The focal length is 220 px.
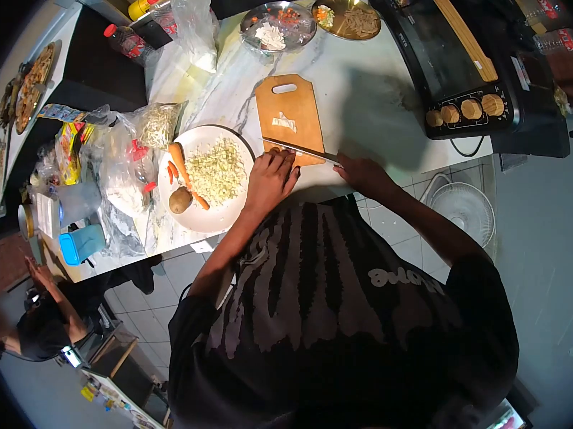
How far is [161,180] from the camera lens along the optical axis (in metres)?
0.499

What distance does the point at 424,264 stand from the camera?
153.7cm

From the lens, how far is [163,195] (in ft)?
1.683

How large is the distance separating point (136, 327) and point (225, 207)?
7.260ft

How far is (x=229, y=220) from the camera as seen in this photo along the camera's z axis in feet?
1.719

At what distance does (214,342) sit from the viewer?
201 mm

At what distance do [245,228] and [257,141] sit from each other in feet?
0.663

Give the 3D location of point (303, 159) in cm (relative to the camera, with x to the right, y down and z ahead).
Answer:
(3.7, -12.7, 49.7)

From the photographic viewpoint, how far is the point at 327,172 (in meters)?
0.505

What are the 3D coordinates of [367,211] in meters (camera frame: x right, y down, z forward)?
(0.564, -0.022, 1.470)

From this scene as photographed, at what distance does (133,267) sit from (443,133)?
1673 mm

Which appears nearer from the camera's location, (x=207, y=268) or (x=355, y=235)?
(x=355, y=235)

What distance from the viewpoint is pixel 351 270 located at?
0.799 ft

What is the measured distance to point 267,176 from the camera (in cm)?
43.4

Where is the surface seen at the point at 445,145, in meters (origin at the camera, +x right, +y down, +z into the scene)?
(0.462, -0.210, 0.499)

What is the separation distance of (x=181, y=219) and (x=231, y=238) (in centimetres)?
16.8

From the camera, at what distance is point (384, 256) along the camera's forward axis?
0.849 ft

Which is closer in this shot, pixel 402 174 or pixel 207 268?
pixel 207 268

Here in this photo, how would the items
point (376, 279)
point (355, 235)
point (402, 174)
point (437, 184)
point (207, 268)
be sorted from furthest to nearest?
point (437, 184) > point (402, 174) > point (207, 268) > point (355, 235) > point (376, 279)

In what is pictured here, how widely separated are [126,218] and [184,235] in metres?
0.214

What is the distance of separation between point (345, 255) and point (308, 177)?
0.279 metres

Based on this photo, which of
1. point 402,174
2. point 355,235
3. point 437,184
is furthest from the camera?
point 437,184

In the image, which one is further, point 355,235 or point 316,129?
point 316,129
